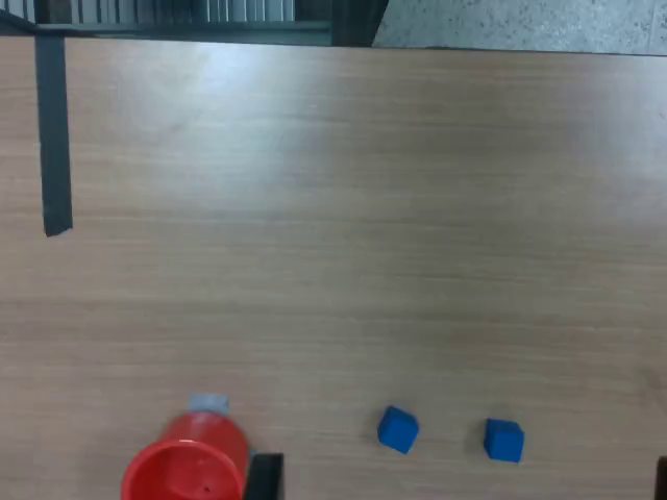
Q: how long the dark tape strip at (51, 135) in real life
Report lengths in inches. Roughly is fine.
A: 6 in
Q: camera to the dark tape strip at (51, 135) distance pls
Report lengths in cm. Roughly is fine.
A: 51 cm
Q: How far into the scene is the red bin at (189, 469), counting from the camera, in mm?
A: 552 mm
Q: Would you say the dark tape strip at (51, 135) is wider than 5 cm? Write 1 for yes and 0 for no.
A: 0
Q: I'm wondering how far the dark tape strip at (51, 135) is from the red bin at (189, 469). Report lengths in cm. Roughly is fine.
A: 30 cm
